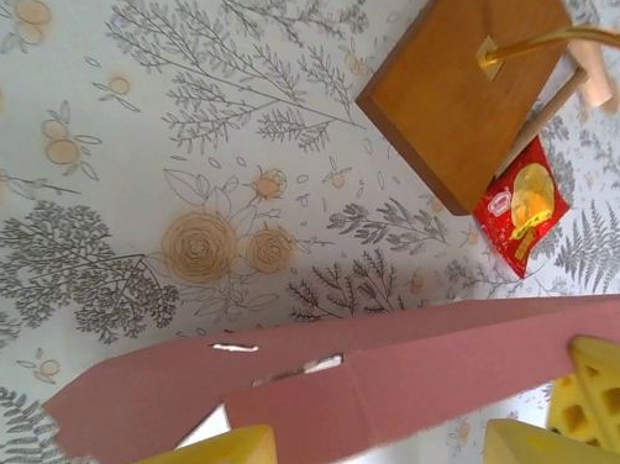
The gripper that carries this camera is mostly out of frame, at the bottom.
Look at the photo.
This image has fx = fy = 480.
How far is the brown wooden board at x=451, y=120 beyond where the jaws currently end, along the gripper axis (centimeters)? 28.7 centimeters
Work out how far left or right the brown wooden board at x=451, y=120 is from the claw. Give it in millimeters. right 54 millimeters
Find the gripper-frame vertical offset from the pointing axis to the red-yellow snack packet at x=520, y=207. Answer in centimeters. down 5.6 centimeters
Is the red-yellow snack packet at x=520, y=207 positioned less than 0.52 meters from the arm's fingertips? yes
